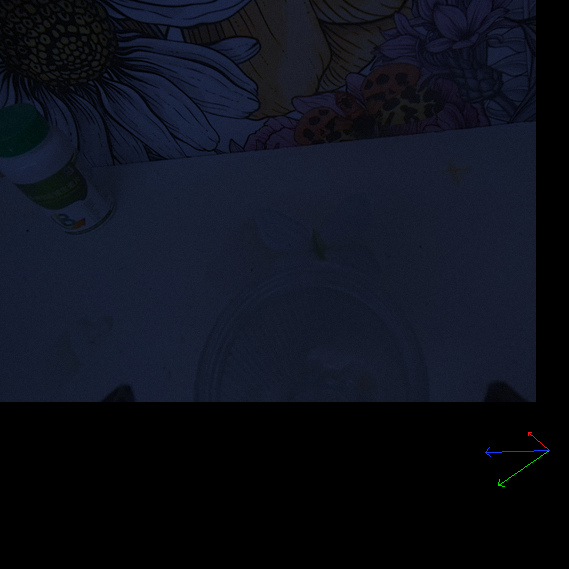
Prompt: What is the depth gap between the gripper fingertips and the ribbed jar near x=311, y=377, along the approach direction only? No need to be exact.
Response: 4 inches

